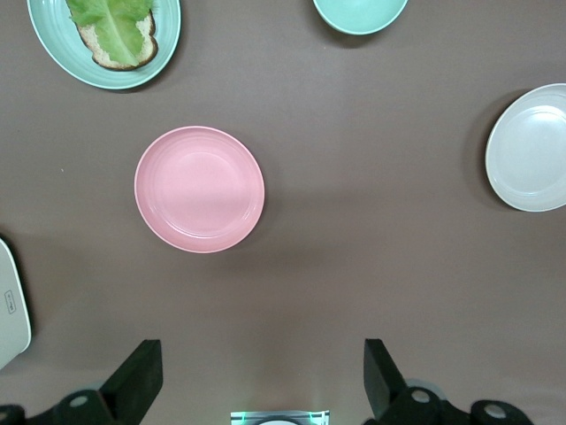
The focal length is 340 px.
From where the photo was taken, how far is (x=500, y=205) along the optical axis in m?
0.573

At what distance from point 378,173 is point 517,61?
0.264 meters

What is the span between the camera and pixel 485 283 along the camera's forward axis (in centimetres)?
61.2

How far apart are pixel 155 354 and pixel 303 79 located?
1.505ft

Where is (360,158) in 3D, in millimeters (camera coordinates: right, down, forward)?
(119, -93, 545)

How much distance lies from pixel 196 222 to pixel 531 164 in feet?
1.801

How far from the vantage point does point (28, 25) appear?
48.0 cm

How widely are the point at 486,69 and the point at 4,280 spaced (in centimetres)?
82.1

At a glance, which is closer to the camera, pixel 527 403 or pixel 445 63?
pixel 445 63

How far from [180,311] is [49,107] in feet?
1.261

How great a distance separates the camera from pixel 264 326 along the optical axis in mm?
620

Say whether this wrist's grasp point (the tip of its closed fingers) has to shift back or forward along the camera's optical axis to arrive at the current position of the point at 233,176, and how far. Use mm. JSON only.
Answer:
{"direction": "forward", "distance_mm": 377}

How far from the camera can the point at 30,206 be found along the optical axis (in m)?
0.548

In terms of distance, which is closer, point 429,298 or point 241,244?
point 241,244

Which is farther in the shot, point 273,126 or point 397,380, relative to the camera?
point 273,126

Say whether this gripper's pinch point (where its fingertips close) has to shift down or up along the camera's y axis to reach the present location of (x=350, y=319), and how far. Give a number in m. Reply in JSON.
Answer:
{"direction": "down", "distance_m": 0.124}

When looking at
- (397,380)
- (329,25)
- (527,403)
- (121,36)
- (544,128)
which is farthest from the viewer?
(527,403)

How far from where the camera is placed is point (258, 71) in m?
0.506

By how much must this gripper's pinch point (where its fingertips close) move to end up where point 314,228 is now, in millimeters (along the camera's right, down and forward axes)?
(58, -41, 410)

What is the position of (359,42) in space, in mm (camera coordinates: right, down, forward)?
(108, -254, 500)

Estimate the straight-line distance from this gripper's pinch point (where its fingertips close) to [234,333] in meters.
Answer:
0.488

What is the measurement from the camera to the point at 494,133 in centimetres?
52.3

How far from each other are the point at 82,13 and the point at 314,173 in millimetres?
387

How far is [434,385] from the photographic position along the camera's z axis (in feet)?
2.188

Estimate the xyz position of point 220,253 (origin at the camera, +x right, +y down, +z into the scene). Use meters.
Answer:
(-0.110, 0.063, 0.582)

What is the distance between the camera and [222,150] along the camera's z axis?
0.528 m

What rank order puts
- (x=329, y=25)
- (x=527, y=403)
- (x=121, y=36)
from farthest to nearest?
1. (x=527, y=403)
2. (x=329, y=25)
3. (x=121, y=36)
